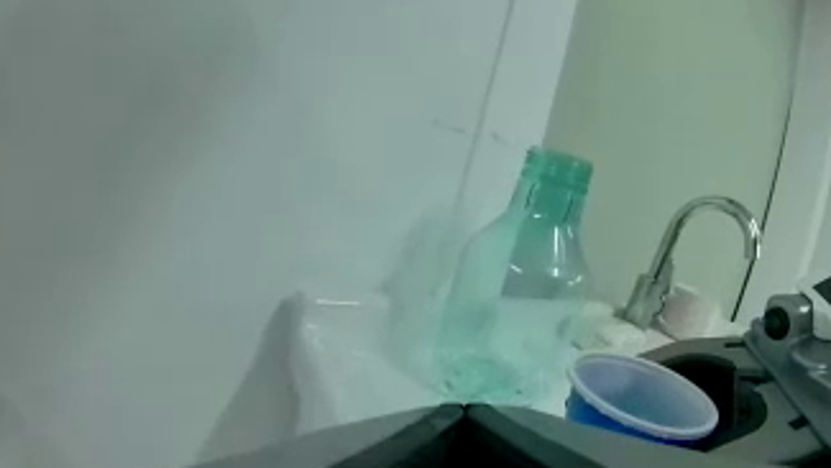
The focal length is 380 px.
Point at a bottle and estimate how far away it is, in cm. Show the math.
Position in the image: (520, 290)
Edges: (459, 266), (586, 295)
Span in the image = sqrt((586 - 459)**2 + (295 - 266)**2) = 130 px
True span ~ 12.3 cm
Depth = focal length * true span / span in the image = 380 * 12.3 / 130 = 36.0 cm
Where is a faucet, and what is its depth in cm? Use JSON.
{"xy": [650, 290], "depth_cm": 57.3}
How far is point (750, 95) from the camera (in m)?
1.134
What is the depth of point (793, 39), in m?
1.325
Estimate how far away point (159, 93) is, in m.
0.271
